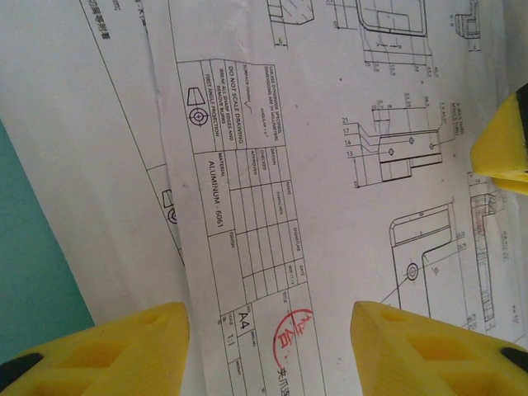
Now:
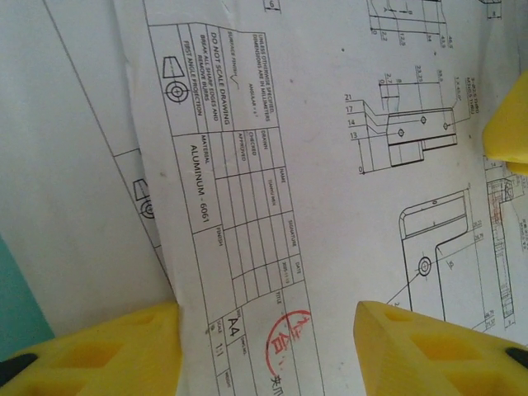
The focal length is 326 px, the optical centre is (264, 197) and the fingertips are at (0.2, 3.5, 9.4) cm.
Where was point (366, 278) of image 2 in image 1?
[361, 281]
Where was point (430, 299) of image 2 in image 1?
[417, 301]
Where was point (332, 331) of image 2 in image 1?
[332, 329]
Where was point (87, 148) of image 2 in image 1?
[125, 163]
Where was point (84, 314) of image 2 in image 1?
[120, 307]
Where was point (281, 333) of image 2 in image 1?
[287, 329]
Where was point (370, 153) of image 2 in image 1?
[364, 170]
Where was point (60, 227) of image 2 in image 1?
[101, 229]
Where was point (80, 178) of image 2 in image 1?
[119, 188]
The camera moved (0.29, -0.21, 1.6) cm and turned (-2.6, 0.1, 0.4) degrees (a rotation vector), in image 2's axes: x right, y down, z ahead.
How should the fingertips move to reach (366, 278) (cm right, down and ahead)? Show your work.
Match in image 1: (361, 281)
Lens distortion: small
Without the rotation = (361, 281) rotated by (2.6, -0.1, -0.4) degrees = (360, 265)
Disparity in y = 265 − 278 = -13 px
Pixels from centre = 265 − 197 = 68 px
Depth = (focal length × move down − pixels from centre × move ahead) / disparity = (326 × (-0.21) − 68 × 1.6) / (-13) = (-68.46 − 108.8) / (-13) = -177.26 / (-13) = 13.6 cm
Right of the camera = (x − centre x) × depth / focal length = (366 − 264) × 13.6 / 326 = 4.3 cm
Down from the camera = (y − centre y) × depth / focal length = (278 − 197) × 13.6 / 326 = 3.4 cm
From the fingertips = (right, down, depth) − fingertips = (4.3, 3.4, 13.6) − (0.2, 3.5, 9.4) = (4.1, -0.1, 4.2) cm
If I closed now, would that point be between the fingertips? no
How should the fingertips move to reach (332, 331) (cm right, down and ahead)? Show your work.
Match in image 1: (332, 329)
Lens distortion: small
Without the rotation = (332, 329) rotated by (2.6, -0.1, -0.4) degrees = (331, 312)
Disparity in y = 312 − 331 = -19 px
Pixels from centre = 312 − 197 = 115 px
Depth = (focal length × move down − pixels from centre × move ahead) / disparity = (326 × (-0.21) − 115 × 1.6) / (-19) = (-68.46 − 184) / (-19) = -252.46 / (-19) = 13.3 cm
Right of the camera = (x − centre x) × depth / focal length = (332 − 264) × 13.3 / 326 = 2.8 cm
Down from the camera = (y − centre y) × depth / focal length = (331 − 197) × 13.3 / 326 = 5.5 cm
From the fingertips = (right, down, depth) − fingertips = (2.8, 5.5, 13.3) − (0.2, 3.5, 9.4) = (2.6, 2.0, 3.9) cm
If I closed now, would that point be between the fingertips? no
